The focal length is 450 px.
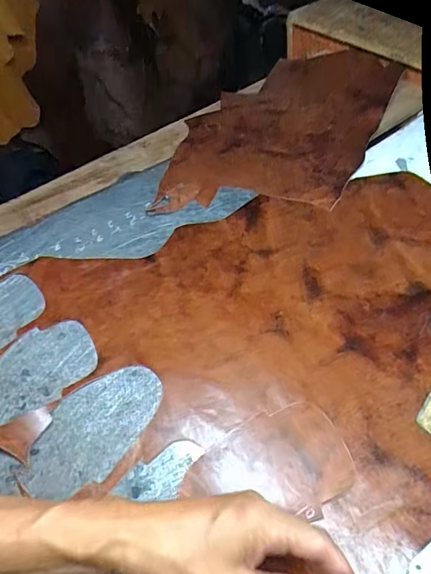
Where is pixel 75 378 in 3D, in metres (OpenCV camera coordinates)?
(-0.157, 0.103, 0.502)

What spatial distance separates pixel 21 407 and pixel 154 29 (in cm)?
104.7

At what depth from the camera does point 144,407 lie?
471mm

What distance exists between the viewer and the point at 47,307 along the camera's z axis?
570mm

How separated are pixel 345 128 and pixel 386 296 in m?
0.362

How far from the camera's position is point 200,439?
17.39 inches

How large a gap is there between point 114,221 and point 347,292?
0.352m

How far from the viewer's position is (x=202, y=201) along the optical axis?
682mm

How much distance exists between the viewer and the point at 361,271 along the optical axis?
1.838 ft

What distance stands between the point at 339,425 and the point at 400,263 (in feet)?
0.756

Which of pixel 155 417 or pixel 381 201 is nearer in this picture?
pixel 155 417

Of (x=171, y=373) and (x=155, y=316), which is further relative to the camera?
(x=155, y=316)

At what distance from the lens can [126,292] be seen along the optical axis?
1.893 feet

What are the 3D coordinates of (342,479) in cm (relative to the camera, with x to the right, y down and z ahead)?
(11.5, 17.5, 40.5)

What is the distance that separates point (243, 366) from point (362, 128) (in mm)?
503

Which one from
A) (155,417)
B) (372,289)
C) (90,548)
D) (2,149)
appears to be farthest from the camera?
(2,149)

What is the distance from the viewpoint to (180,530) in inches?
10.16

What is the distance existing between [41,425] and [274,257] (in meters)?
0.343

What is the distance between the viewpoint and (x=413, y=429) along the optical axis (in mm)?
431

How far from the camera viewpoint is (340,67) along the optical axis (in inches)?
32.84

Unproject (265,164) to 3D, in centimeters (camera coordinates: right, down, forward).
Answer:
(8.1, -19.8, 72.3)

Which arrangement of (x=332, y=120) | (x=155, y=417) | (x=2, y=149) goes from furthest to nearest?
(x=2, y=149)
(x=332, y=120)
(x=155, y=417)

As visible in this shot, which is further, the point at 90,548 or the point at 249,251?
the point at 249,251
